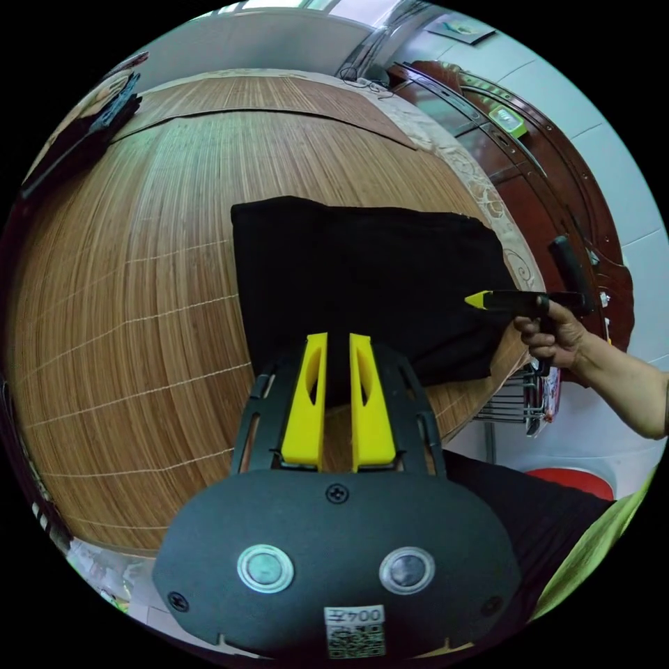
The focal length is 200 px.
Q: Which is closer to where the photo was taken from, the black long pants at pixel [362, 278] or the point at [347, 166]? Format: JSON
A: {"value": "black long pants at pixel [362, 278]"}
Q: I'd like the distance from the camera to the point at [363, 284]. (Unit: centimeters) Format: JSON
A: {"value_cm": 22.8}
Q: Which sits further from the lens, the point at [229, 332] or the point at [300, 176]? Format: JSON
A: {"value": "point at [300, 176]"}
